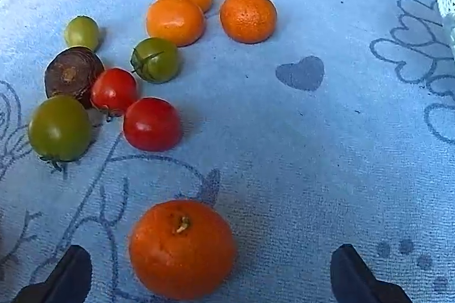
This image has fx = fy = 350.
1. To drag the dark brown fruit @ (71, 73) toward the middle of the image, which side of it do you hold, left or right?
right
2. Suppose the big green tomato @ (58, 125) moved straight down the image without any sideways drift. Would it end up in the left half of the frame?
yes
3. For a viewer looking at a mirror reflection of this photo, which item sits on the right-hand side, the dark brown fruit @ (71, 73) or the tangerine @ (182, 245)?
the dark brown fruit
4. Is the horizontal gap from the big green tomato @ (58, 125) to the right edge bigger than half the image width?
yes
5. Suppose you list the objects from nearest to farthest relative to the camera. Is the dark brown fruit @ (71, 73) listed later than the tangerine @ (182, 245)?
yes
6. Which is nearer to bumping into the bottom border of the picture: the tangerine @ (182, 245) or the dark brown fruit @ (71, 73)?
the tangerine
